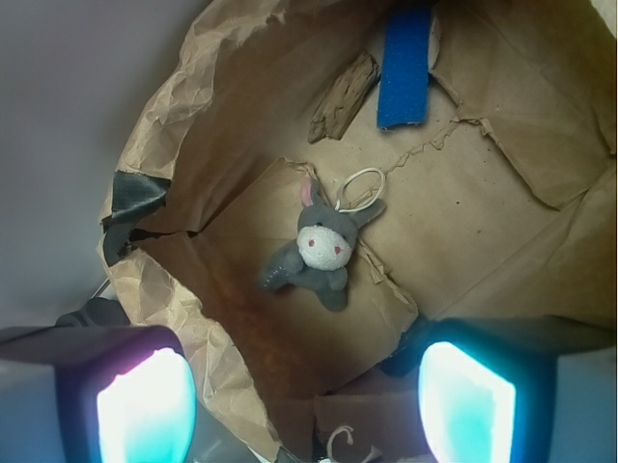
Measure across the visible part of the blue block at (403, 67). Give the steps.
True size ~ 2.7 cm
Edge pixels: (382, 66), (428, 70)
Size in the image = sqrt((428 - 382)**2 + (70 - 66)**2) = 46 px
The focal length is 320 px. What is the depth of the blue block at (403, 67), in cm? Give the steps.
Depth = focal length * true size / size in the image = 320 * 2.7 / 46 = 18.8 cm
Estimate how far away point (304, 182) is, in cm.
20.8
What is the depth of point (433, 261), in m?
0.202
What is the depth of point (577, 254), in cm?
17.0
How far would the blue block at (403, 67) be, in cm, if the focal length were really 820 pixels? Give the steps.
Depth = focal length * true size / size in the image = 820 * 2.7 / 46 = 48.1 cm
